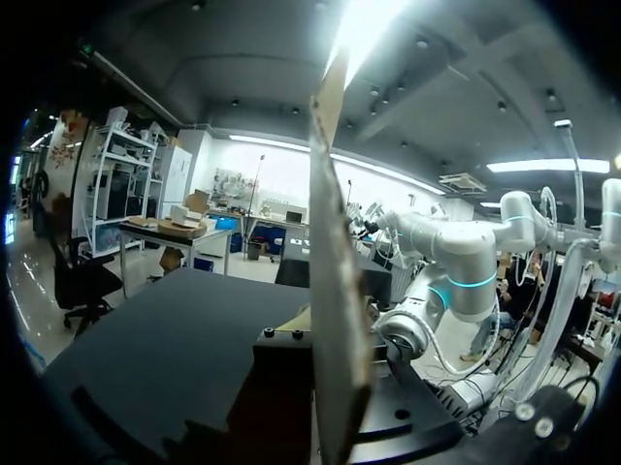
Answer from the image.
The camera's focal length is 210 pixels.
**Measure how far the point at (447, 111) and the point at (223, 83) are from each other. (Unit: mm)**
about 4000 millimetres

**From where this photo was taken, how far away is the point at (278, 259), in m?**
about 4.020 metres

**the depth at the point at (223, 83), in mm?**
about 2679 millimetres

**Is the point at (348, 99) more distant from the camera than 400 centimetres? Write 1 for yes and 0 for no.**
0

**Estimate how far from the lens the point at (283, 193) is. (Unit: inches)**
about 183.1 inches

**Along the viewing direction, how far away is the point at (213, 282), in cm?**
about 62.0 centimetres

